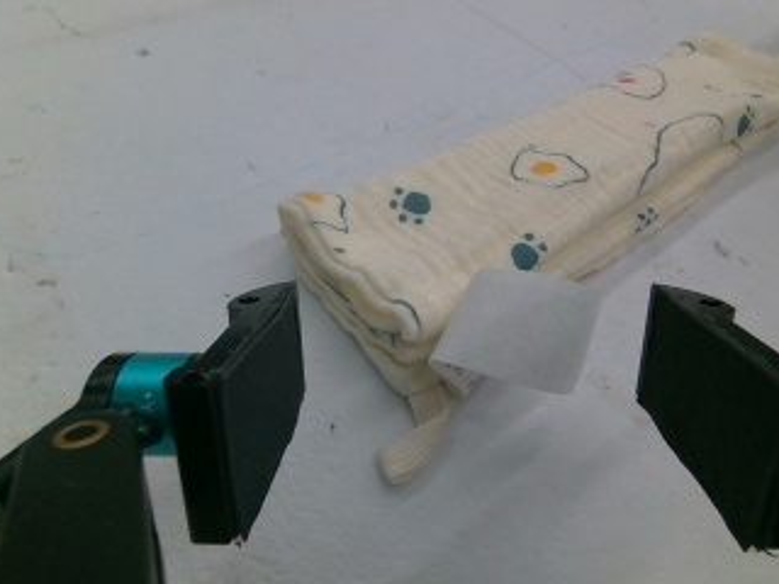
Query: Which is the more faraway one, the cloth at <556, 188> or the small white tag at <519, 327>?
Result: cloth
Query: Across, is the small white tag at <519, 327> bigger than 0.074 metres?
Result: no
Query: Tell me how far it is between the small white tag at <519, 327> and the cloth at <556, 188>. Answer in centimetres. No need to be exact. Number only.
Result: 8
